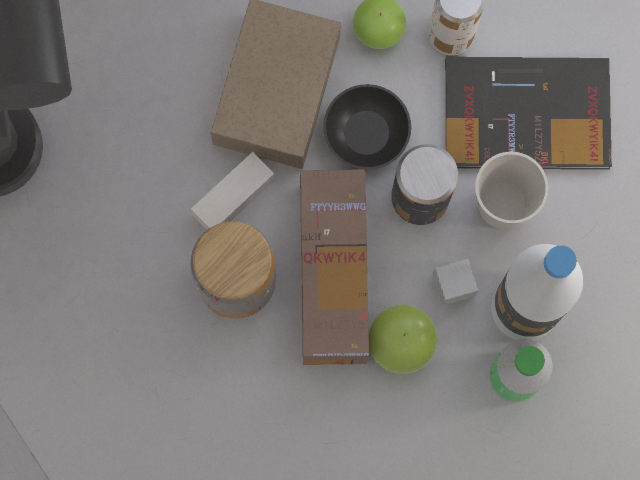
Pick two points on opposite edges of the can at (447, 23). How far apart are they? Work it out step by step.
Actual size ≈ 5.1 cm
Endpoints: (430, 20), (475, 30)
Size in the image = √((475 - 430)² + (30 - 20)²) = 46 px
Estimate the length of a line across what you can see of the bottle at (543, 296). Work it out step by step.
Actual size ≈ 7.4 cm
Endpoints: (510, 267), (564, 315)
Size in the image = √((564 - 510)² + (315 - 267)²) = 72 px
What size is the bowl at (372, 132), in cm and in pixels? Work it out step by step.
Actual size ≈ 9.7 cm
Endpoints: (336, 96), (397, 157)
Size in the image = √((397 - 336)² + (157 - 96)²) = 86 px
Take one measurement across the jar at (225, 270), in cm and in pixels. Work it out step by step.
Actual size ≈ 9.0 cm
Endpoints: (191, 270), (275, 270)
Size in the image = 275 - 191 = 84 px
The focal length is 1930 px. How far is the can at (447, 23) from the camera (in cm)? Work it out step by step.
Depth = focal length · actual size / size in the image = 1930 · 5.1 / 46 = 214.0 cm
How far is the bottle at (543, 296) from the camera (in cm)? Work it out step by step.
Depth = focal length · actual size / size in the image = 1930 · 7.4 / 72 = 198.4 cm
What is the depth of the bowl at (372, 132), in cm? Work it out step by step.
Depth = focal length · actual size / size in the image = 1930 · 9.7 / 86 = 217.7 cm
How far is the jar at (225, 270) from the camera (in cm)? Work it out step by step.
Depth = focal length · actual size / size in the image = 1930 · 9.0 / 84 = 206.8 cm
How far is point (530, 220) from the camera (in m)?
2.18
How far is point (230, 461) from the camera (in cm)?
212.8
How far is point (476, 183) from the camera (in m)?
2.10
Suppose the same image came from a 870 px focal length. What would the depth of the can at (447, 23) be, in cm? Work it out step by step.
Depth = focal length · actual size / size in the image = 870 · 5.1 / 46 = 96.5 cm
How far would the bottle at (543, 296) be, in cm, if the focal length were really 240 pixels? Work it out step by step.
Depth = focal length · actual size / size in the image = 240 · 7.4 / 72 = 24.7 cm
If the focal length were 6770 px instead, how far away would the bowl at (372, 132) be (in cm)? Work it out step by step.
Depth = focal length · actual size / size in the image = 6770 · 9.7 / 86 = 763.6 cm
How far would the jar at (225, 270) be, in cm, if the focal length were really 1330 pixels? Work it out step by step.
Depth = focal length · actual size / size in the image = 1330 · 9.0 / 84 = 142.5 cm
